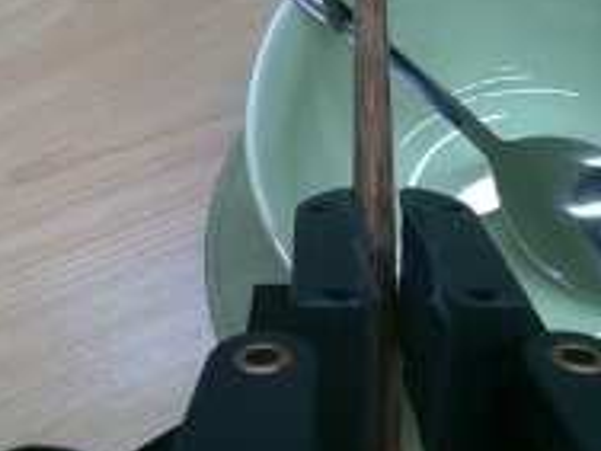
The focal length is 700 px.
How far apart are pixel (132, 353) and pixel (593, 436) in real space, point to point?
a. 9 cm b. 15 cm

b

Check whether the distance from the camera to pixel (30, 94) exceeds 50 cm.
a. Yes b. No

b

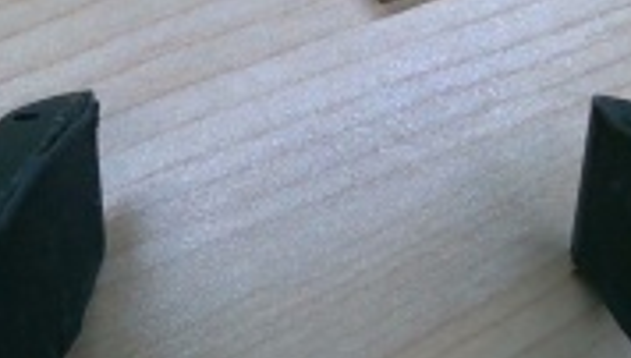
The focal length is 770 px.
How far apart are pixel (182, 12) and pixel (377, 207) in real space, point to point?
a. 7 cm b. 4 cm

b

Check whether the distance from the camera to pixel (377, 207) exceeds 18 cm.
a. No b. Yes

a

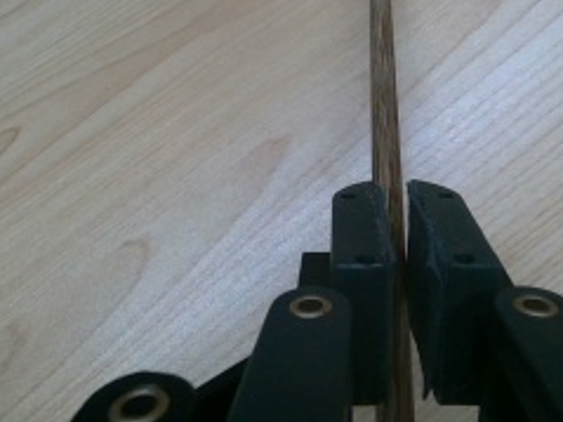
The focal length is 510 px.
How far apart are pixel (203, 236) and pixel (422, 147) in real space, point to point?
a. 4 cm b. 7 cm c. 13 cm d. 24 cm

b

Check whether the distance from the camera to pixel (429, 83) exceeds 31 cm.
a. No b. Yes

a

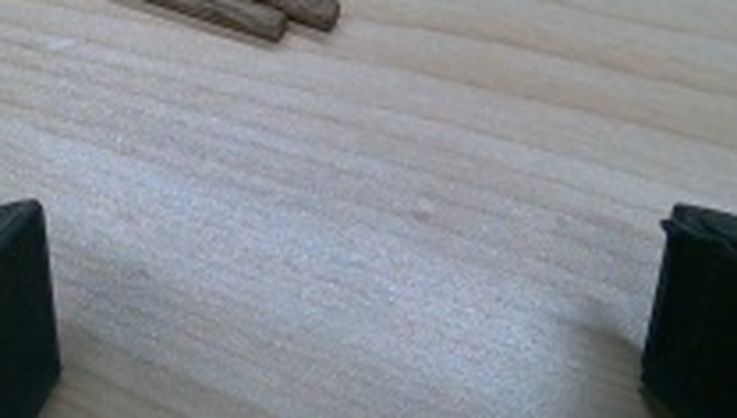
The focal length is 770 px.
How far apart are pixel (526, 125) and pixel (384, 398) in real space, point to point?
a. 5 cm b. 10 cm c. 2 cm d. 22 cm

a

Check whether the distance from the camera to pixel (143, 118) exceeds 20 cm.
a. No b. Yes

a

